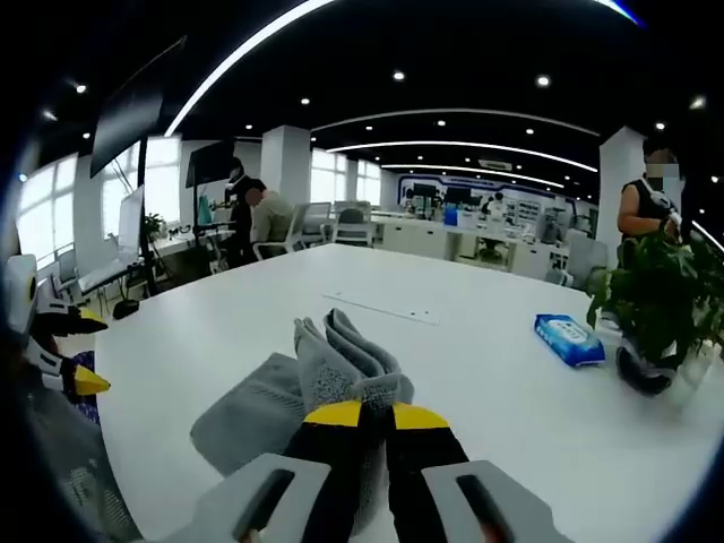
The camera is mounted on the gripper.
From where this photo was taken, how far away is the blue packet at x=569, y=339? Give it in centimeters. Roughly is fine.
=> Approximately 33 cm.
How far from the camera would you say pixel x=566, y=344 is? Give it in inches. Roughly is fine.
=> Approximately 13 in.
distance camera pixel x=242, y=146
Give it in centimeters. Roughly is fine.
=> Approximately 350 cm.
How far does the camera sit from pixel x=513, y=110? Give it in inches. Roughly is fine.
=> Approximately 96 in.
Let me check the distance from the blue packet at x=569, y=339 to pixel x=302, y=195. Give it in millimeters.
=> Approximately 4442 mm.
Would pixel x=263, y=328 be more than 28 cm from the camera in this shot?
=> Yes.
